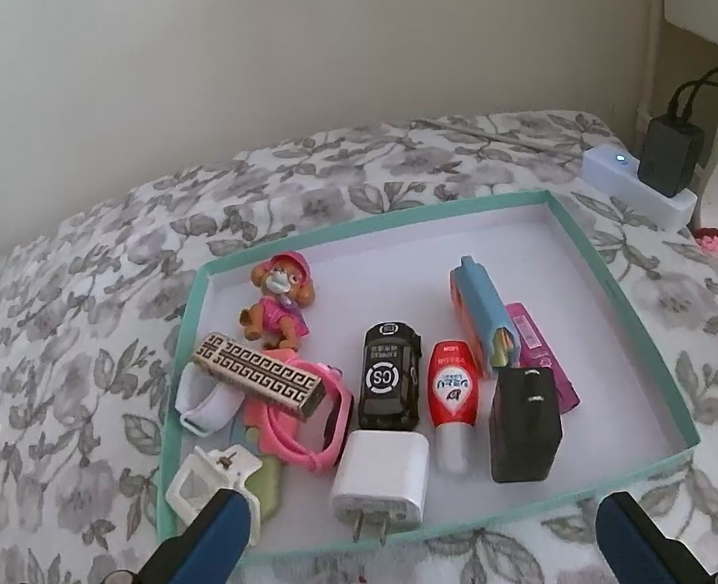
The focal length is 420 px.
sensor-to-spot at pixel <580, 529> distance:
16.1cm
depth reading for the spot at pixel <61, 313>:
41.4cm
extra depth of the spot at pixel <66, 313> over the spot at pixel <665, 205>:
12.8cm
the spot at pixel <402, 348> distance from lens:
23.2cm
